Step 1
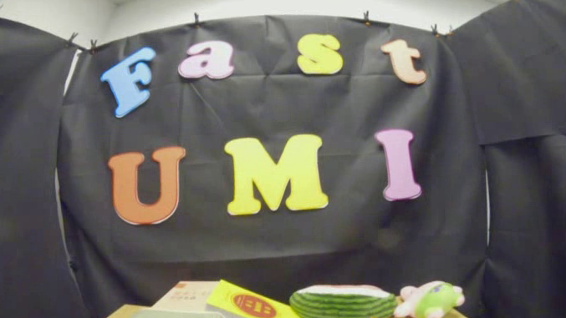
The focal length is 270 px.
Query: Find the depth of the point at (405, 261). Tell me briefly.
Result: 87.0 centimeters from the camera.
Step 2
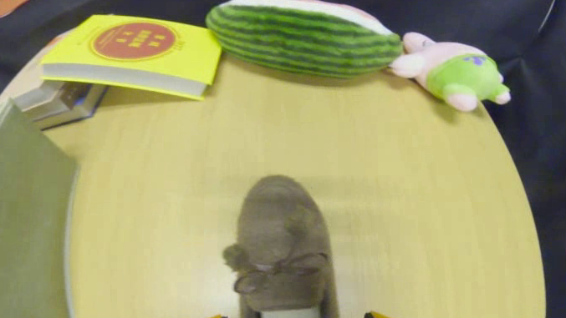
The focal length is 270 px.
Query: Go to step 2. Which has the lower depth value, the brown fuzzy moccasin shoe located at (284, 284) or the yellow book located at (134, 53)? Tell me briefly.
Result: The brown fuzzy moccasin shoe is closer to the camera.
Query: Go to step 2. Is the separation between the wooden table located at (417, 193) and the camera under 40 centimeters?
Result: Yes
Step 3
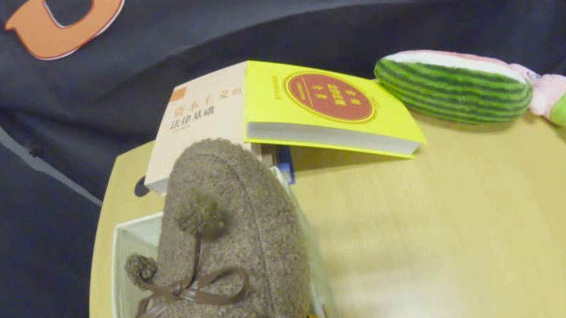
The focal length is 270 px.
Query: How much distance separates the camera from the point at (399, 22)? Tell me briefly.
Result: Roughly 50.4 centimeters from the viewpoint.
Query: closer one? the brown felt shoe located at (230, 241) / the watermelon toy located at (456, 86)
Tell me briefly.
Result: I'd say the brown felt shoe.
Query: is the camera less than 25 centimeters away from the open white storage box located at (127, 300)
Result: Yes
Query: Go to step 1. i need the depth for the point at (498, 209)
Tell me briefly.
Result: The camera is 81.8 centimeters from the point at (498, 209).
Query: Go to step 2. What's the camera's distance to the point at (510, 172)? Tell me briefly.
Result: I'd say 34.8 centimeters.
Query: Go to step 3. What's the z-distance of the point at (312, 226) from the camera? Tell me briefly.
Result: 35.0 centimeters, roughly.
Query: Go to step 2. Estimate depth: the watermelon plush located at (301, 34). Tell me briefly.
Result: It's roughly 32.3 centimeters from the lens.
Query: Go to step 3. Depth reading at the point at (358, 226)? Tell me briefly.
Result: Maybe 33.5 centimeters.
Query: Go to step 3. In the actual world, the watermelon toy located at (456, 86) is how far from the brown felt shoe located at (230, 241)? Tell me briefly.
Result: Roughly 41.4 centimeters in a straight line.
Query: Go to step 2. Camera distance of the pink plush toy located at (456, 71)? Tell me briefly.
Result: The camera is 29.7 centimeters from the pink plush toy located at (456, 71).
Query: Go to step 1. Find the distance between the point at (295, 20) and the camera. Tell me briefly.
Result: I'd estimate 108.4 centimeters.
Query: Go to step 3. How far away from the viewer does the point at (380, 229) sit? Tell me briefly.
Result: Around 32.5 centimeters.
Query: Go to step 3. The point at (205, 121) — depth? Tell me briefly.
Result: I'd estimate 39.7 centimeters.
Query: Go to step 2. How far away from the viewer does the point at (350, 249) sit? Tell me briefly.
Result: Close to 25.6 centimeters.
